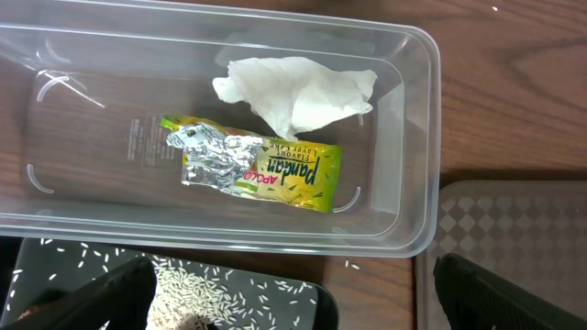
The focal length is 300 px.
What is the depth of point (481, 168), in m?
0.27
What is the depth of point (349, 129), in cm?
26.5
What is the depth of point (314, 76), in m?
0.20
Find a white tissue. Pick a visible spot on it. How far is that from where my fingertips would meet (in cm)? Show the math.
Where the fingertips would meet: at (293, 271), depth ~ 9.5 cm
White tissue: at (303, 95), depth ~ 20.7 cm
Forward = object depth - fingertip depth = 20.7 - 9.5 = 11.2 cm
Right of the fingertips ~ 0.6 cm
Down from the fingertips ~ -8.2 cm
Distance = sqrt(forward**2 + right**2 + down**2) = sqrt(11.2**2 + 0.6**2 + (-8.2)**2) = 13.9 cm
